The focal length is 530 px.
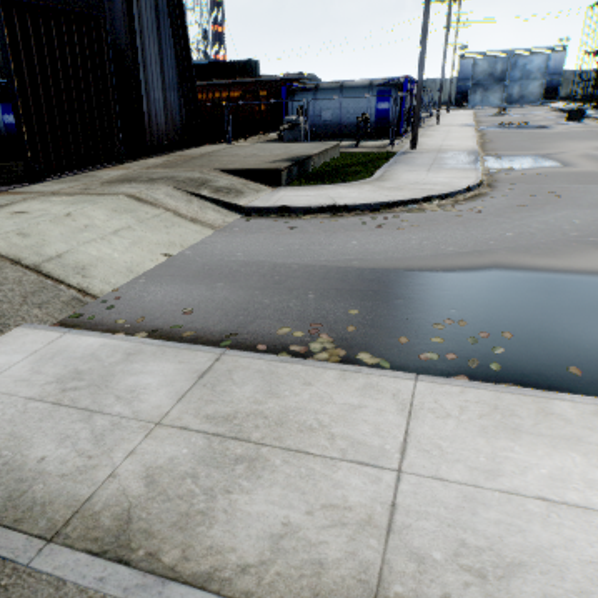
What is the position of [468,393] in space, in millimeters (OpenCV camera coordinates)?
(1388, 814, 4651)

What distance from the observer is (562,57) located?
70288mm

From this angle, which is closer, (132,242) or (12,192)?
(132,242)

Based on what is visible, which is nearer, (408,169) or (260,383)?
(260,383)

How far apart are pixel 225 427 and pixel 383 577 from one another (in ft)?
5.57

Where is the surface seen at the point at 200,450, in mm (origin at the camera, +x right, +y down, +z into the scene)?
(-727, 1120, 3775)

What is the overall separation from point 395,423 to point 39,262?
618 cm

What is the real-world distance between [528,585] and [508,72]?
78.6m

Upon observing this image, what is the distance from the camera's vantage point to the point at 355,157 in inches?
860

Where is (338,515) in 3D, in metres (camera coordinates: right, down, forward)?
(0.23, 1.33, 3.21)

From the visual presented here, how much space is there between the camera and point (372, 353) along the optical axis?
19.1 feet

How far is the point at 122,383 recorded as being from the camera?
15.4 feet

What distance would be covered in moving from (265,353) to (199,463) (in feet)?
7.37

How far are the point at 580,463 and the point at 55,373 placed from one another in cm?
436

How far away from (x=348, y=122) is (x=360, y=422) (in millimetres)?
29774

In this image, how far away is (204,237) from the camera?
10.8m

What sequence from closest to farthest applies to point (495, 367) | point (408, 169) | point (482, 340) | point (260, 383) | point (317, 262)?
point (260, 383) < point (495, 367) < point (482, 340) < point (317, 262) < point (408, 169)

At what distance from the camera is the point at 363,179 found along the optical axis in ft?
55.1

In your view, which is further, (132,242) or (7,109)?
(7,109)

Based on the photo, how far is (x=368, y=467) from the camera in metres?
3.67

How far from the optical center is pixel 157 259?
9246mm

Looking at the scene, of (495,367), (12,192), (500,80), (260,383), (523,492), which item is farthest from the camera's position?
(500,80)

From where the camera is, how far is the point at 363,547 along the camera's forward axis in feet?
9.80
